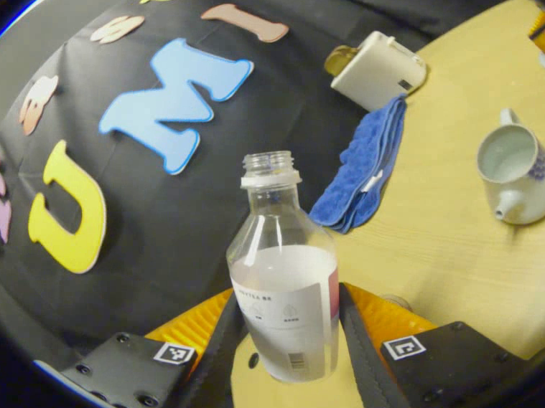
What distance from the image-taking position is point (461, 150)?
235 mm

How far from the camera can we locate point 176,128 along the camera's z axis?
494mm

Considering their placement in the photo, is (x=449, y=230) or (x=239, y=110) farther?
(x=239, y=110)

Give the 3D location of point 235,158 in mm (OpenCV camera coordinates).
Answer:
(-87, -122, 523)

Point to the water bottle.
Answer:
[286, 269]

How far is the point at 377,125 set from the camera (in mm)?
473

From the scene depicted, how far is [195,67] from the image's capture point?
483 millimetres

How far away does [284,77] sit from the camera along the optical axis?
0.515m

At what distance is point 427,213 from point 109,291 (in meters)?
0.718

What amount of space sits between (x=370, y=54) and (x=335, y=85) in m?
0.148

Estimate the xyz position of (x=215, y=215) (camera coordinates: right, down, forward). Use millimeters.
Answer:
(-130, 31, 514)

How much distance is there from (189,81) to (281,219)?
57.0 centimetres

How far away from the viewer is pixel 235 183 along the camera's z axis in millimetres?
523

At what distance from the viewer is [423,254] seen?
0.232 meters

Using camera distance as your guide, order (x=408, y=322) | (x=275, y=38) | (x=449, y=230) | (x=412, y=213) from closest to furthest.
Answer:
(x=408, y=322), (x=449, y=230), (x=412, y=213), (x=275, y=38)

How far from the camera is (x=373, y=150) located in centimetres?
43.9

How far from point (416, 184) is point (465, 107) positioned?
6.81 inches

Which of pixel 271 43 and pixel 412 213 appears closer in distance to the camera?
pixel 412 213
